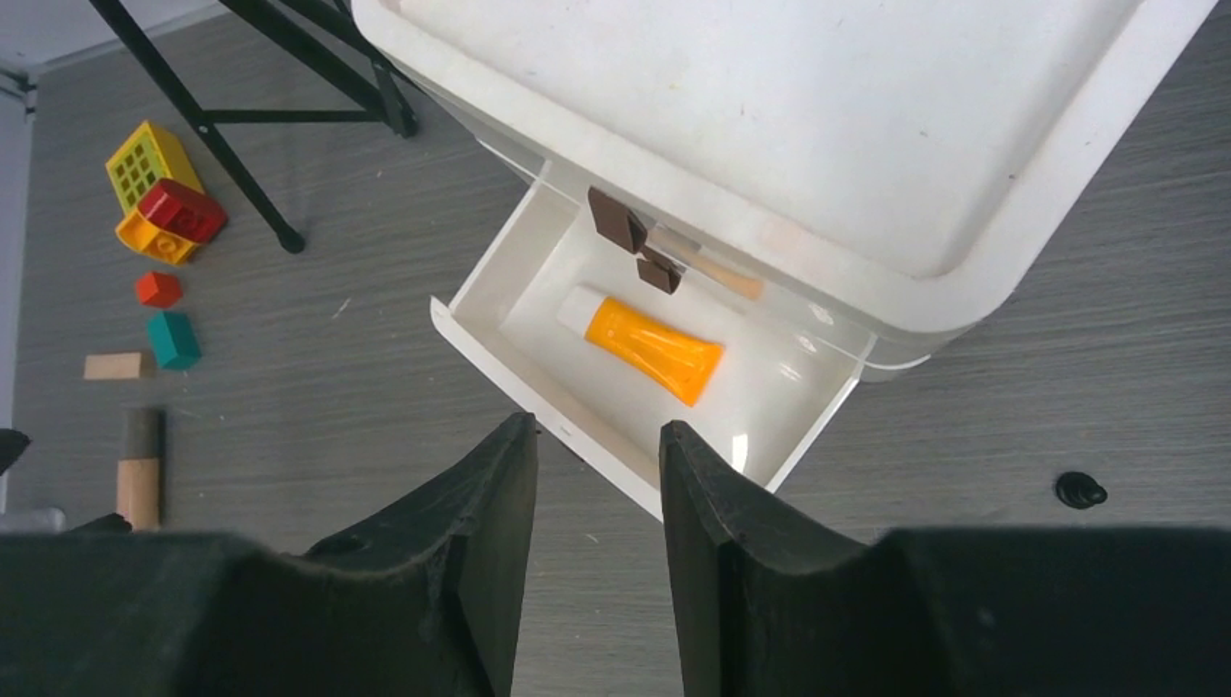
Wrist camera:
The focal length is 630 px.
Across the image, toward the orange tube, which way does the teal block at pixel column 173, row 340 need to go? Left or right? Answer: right
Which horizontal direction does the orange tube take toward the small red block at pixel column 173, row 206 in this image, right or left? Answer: left
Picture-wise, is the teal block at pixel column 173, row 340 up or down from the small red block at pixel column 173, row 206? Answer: down
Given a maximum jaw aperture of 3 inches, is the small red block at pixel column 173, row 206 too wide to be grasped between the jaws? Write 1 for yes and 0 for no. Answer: 0
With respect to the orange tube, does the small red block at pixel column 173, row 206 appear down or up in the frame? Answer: up
